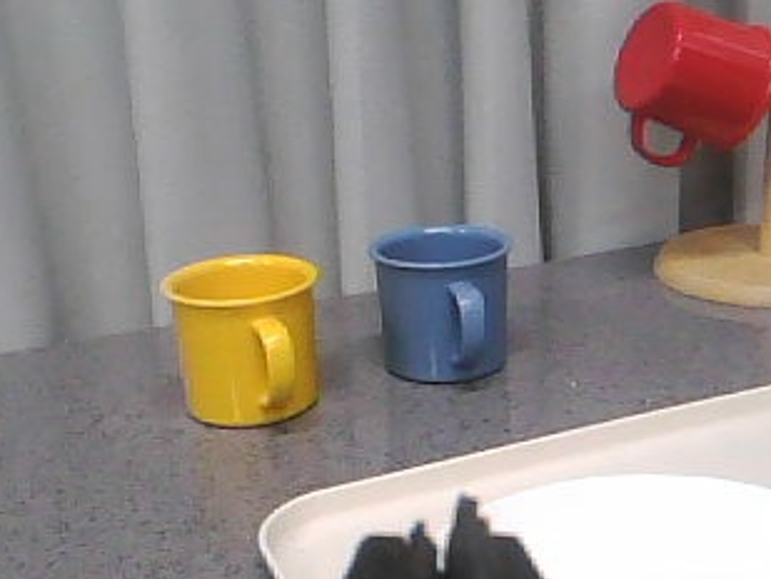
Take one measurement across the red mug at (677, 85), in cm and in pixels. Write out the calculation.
Physical size: about 9.2 cm
Opposite edges: (617, 68), (765, 111)
Size in the image = sqrt((765 - 617)^2 + (111 - 68)^2) = 154 px
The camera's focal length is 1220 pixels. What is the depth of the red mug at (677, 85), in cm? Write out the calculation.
Depth = focal length * physical size / size in the image = 1220 * 9.2 / 154 = 72.9 cm
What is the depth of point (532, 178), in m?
0.825
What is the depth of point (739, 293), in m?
0.742
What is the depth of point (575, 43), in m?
0.814
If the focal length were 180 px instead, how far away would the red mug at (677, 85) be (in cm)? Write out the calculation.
Depth = focal length * physical size / size in the image = 180 * 9.2 / 154 = 10.8 cm
